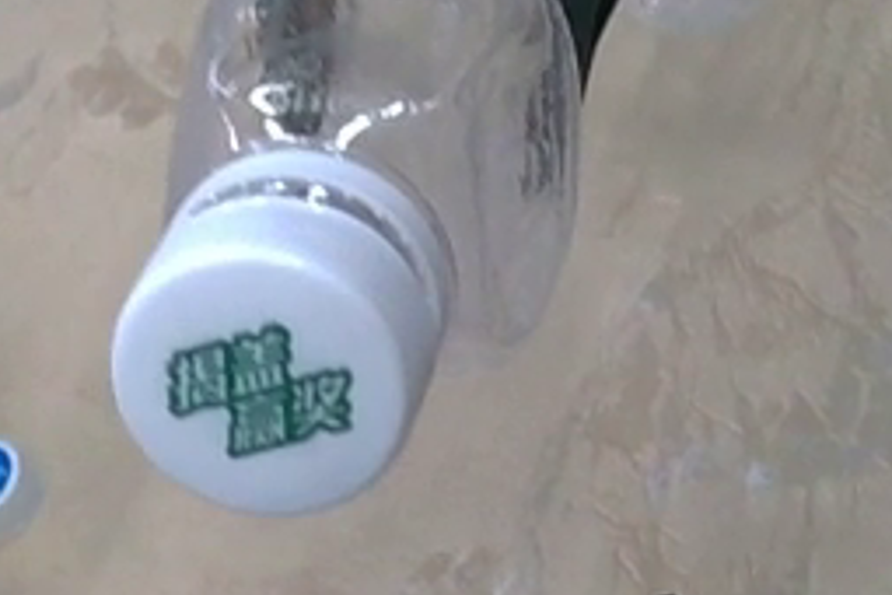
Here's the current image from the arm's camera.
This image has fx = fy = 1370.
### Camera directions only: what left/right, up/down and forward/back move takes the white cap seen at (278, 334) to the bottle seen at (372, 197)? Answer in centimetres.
0.8 centimeters to the right, then 1.4 centimeters up, then 1.1 centimeters forward

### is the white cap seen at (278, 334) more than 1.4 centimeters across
yes

